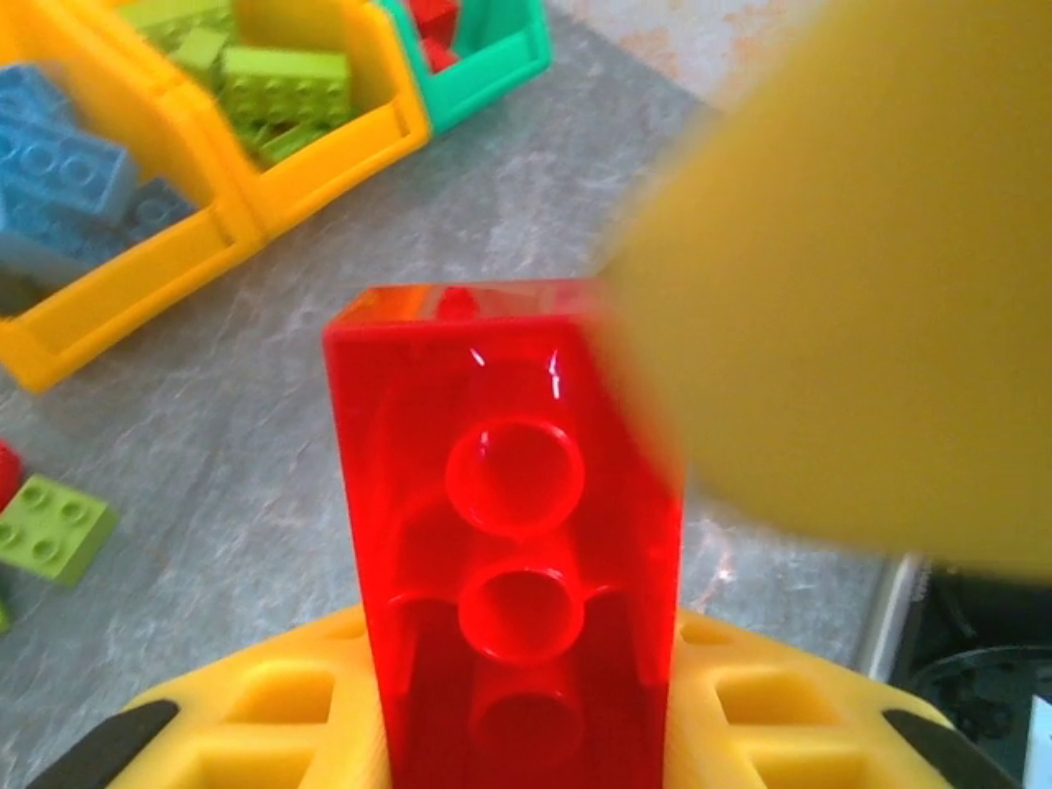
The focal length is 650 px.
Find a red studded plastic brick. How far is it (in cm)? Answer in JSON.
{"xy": [510, 543], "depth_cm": 6.0}
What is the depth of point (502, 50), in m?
0.404
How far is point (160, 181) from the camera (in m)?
0.319
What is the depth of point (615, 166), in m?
0.447
